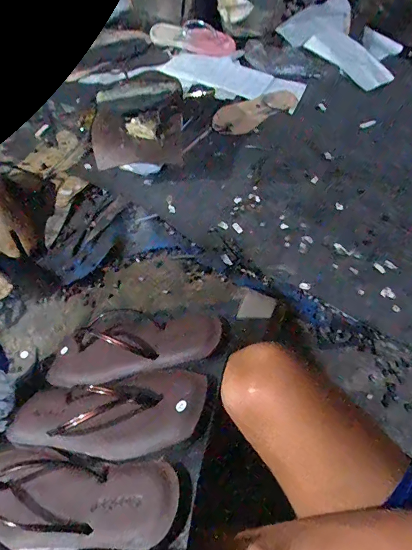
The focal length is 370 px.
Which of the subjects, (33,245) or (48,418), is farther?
(33,245)

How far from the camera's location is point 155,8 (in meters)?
1.060

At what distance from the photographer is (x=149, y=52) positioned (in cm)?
110.2

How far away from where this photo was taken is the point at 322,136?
102.9cm

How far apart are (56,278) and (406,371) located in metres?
0.617

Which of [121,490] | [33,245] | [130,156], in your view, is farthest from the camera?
[130,156]

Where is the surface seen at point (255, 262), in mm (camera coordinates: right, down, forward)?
(93, -24, 695)

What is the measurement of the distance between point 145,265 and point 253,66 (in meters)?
0.698

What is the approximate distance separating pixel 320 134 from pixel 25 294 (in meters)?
0.842

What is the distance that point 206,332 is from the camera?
0.433 m

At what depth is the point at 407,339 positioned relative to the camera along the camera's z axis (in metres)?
0.627

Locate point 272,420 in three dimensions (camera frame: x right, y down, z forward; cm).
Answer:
(6.5, 14.3, 36.3)

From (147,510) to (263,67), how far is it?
109.4 cm

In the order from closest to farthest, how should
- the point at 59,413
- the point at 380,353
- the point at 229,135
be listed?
the point at 59,413, the point at 380,353, the point at 229,135

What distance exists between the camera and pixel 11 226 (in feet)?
2.252

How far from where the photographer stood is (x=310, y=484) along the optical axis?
1.131 ft

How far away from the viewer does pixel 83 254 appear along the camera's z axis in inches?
27.41

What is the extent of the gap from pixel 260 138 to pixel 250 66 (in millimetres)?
288

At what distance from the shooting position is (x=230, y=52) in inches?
41.73

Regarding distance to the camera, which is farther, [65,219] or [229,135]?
[229,135]

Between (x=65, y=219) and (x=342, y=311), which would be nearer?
(x=342, y=311)

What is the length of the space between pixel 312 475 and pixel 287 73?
105.0 cm

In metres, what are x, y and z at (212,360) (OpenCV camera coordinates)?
(0.007, 0.092, 0.402)
